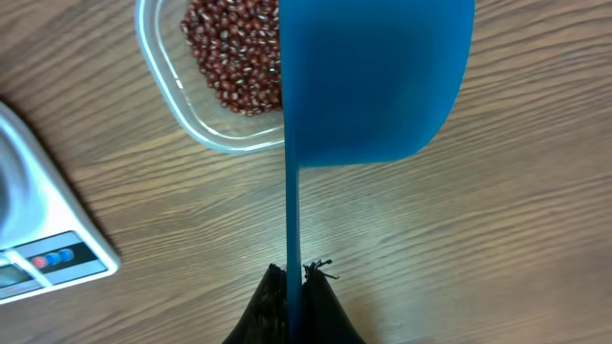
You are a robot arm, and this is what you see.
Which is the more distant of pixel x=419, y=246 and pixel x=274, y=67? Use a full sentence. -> Given pixel x=419, y=246 and pixel x=274, y=67, the farther one from the lens is pixel x=419, y=246.
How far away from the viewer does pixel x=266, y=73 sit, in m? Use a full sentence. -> Along the camera's viewing axis, pixel x=266, y=73 is 0.225 m out.
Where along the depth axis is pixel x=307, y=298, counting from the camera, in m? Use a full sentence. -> From the lens, pixel x=307, y=298 is about 0.077 m away.
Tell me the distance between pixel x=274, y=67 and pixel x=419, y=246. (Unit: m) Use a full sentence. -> The direct distance between pixel x=274, y=67 and pixel x=419, y=246 works out to 0.223 m.
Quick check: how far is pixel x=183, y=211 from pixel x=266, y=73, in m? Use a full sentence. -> The vector from pixel x=183, y=211 to pixel x=266, y=73 has a length of 0.159 m.
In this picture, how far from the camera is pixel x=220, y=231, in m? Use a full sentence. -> In this image, the depth of pixel x=220, y=231 is roughly 0.306 m.
